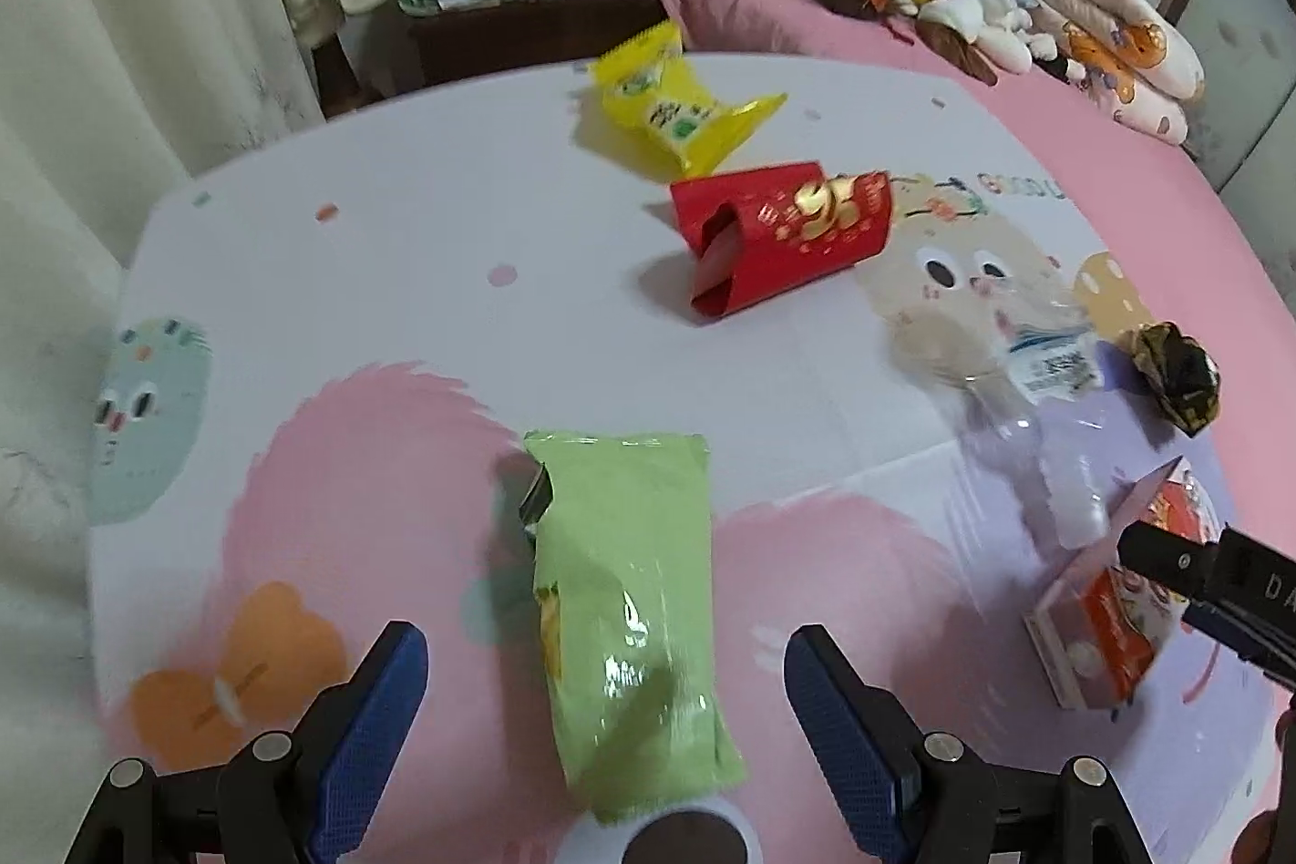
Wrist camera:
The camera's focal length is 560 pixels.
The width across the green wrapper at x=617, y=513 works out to 4.7 centimeters.
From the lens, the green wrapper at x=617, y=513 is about 15.8 centimeters away.
